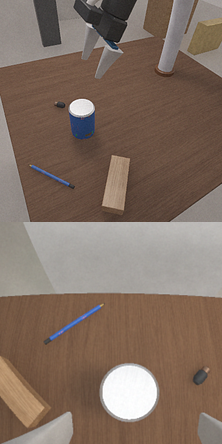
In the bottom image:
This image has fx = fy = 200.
Question: Is the camera more than 410 mm away from the plug @ (201, 375)? Write 1 for yes and 0 for no.
Answer: 0

Question: Range to the can @ (129, 392)? Tell me briefly.
Answer: 228 mm from the camera.

Question: farther from camera: the pen @ (72, 324) than the block @ (16, 393)? Write 1 for yes and 0 for no.
Answer: 1

Question: Is point (190, 241) nearer the camera than point (4, 369) is? Write 1 for yes and 0 for no.
Answer: 0

Question: How far off is point (89, 269) from whoever took this picture? Tell me briefly.
Answer: 789 mm or so.

Question: Tell me how much more distant point (90, 244) is than point (192, 371). Tell me briefly.
Answer: Roughly 312 mm farther from the camera.

